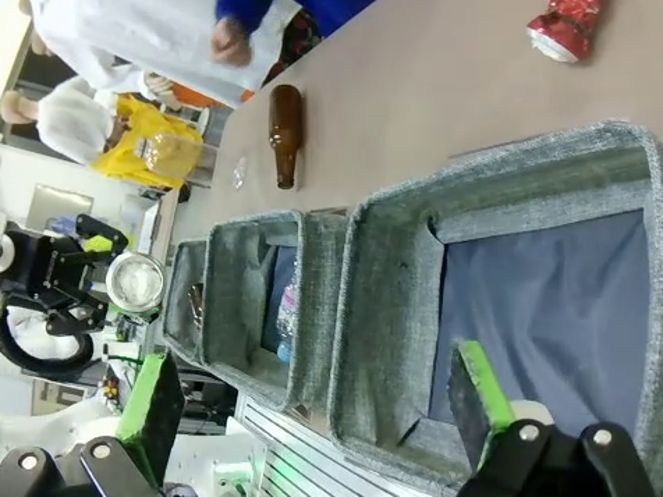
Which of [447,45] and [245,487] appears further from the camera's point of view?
[245,487]

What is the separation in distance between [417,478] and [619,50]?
34.6cm

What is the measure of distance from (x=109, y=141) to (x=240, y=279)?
2.010 m

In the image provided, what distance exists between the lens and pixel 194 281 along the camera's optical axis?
104.8cm

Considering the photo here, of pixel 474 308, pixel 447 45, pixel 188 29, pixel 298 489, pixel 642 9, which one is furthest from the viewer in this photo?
pixel 188 29

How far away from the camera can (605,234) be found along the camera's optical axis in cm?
30.9

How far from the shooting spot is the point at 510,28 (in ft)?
1.410

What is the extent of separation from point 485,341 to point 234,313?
1.557 ft

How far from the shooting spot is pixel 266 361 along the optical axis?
71.7 cm

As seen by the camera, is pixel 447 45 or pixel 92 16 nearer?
pixel 447 45

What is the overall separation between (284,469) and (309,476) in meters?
0.098

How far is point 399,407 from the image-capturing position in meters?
0.445

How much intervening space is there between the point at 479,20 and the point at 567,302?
1.007 feet

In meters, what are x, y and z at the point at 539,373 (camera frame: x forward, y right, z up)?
(0.337, 0.151, -0.091)

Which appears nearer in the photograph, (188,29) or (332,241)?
(332,241)

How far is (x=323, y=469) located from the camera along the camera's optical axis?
2.647 ft

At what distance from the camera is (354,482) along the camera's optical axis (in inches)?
28.70

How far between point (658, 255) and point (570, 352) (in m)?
0.134

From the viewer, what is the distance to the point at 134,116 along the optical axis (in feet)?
8.103

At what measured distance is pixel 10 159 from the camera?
4.707 meters

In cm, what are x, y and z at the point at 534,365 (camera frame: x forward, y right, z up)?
(34.3, 14.9, -8.6)

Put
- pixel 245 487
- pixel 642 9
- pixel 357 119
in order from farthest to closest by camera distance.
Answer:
pixel 245 487 > pixel 357 119 > pixel 642 9

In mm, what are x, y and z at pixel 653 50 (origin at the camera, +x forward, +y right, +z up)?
(293, 237, 139)
